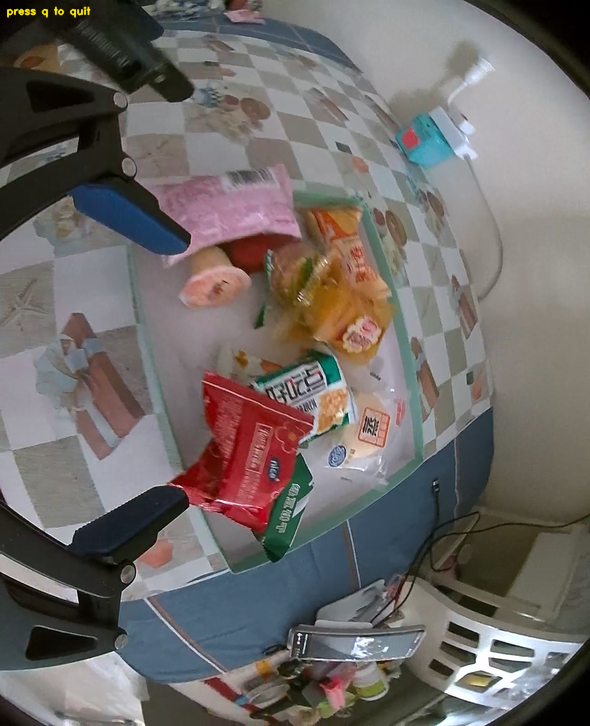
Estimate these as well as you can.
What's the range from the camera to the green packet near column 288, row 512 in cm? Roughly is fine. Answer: 18 cm
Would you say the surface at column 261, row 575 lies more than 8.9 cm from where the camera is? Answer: yep
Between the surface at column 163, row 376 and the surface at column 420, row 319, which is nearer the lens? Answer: the surface at column 163, row 376
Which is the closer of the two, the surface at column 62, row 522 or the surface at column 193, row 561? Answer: the surface at column 62, row 522
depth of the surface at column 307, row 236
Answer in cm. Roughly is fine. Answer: 24 cm
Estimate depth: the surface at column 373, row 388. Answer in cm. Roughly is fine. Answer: 23 cm
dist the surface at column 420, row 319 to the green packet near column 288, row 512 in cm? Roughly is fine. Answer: 27 cm
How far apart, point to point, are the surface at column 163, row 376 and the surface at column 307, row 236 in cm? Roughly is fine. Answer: 18 cm
